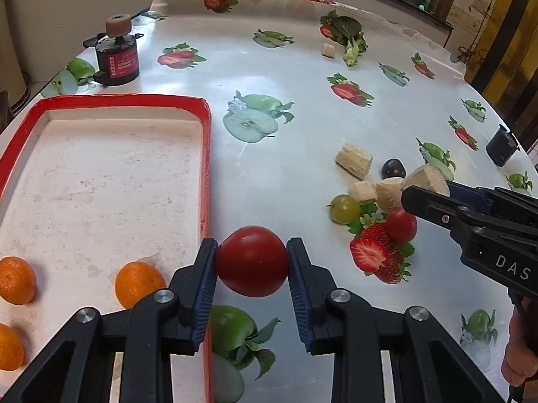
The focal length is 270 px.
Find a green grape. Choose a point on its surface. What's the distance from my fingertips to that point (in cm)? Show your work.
Where the fingertips would meet: at (250, 246), depth ≈ 13.1 cm
Green grape: at (344, 208), depth ≈ 21.4 cm
Ahead = object depth - fingertip depth = 21.4 - 13.1 = 8.3 cm
Right of the fingertips ≈ 7.9 cm
Down from the fingertips ≈ -0.9 cm
Distance = sqrt(ahead^2 + right^2 + down^2) = sqrt(8.3^2 + 7.9^2 + (-0.9)^2) = 11.5 cm
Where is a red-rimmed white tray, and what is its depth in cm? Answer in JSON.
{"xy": [100, 183], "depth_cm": 21.0}
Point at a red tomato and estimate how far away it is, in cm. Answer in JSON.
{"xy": [251, 259], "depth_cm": 10.3}
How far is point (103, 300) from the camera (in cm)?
15.2
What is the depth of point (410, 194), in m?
0.16
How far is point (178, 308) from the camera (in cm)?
7.5
